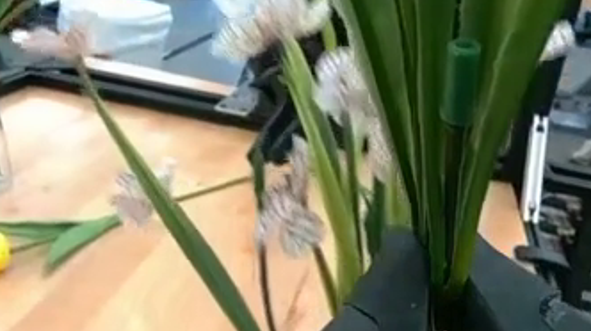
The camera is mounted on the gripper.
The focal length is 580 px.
In this image, the depth of the point at (36, 193) is roughly 0.639 m.
In camera coordinates, the point at (495, 242) has a depth of 0.673 m.
The point at (134, 109) and the point at (250, 298) are 0.483 m apart.
The vector from the point at (36, 193) to the point at (305, 305) has a length of 0.317 m.
